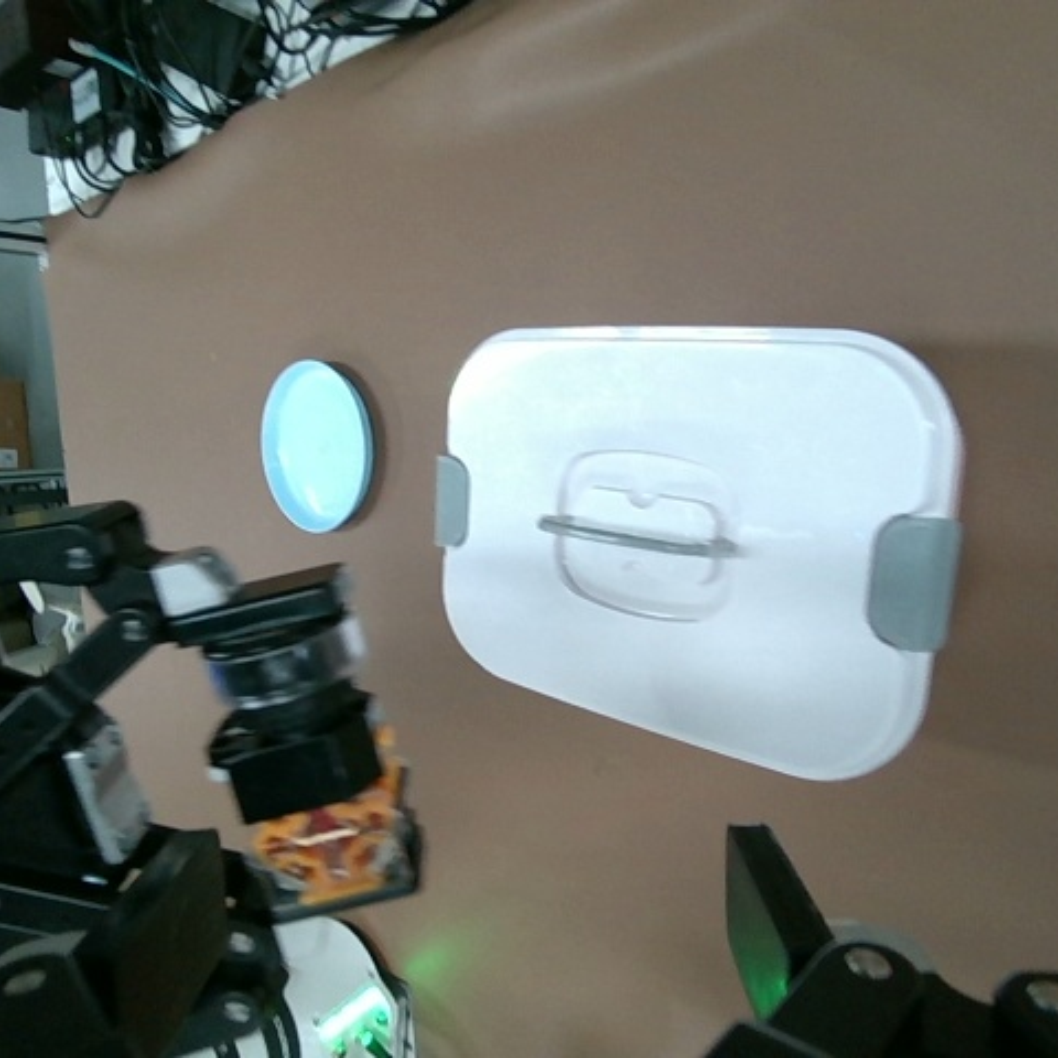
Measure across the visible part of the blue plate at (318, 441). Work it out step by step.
True span ≈ 18.1 cm
Edges: (318, 362), (318, 532)
Span in pixels = 532 - 362 = 170 px
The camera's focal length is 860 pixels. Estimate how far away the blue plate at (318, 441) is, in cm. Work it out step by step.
Distance = focal length × true span / span in pixels = 860 × 18.1 / 170 = 91.6 cm
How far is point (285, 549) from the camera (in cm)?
100.1
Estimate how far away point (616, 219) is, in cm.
66.8
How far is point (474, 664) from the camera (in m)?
0.818
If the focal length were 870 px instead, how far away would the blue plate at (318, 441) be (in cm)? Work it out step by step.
Distance = focal length × true span / span in pixels = 870 × 18.1 / 170 = 92.6 cm
